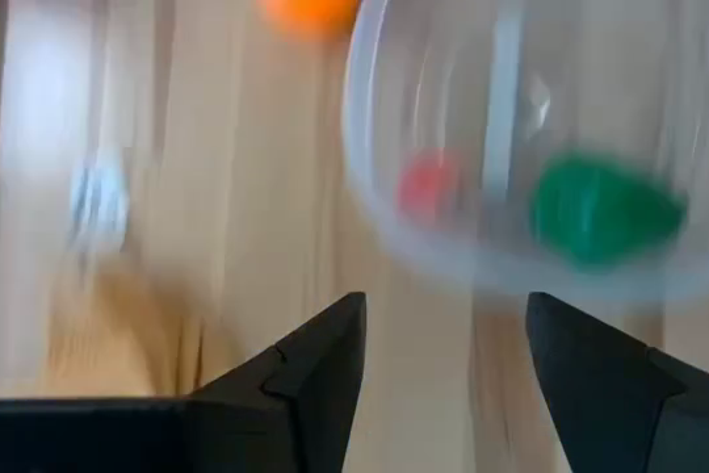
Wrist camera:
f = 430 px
Prompt: Exercise: find the lateral displacement from the fingertips to the tupperware @ column 570, row 145. Reply in plain English.
Response: The left-right offset of the tupperware @ column 570, row 145 with respect to the end effector is 0.061 meters right.

Prompt: Looking through the gripper camera, what's the vertical distance between the gripper's aim line and the tupperware @ column 570, row 145? Reply in plain English.
Response: Measured in the wrist cam image, the tupperware @ column 570, row 145's vertical distance from the end effector's aim line is 0.030 meters up.

Prompt: From where this photo was taken, how far away is the tupperware @ column 570, row 145? Reply in plain English.
Response: The z-distance from the camera to the tupperware @ column 570, row 145 is 0.198 meters.

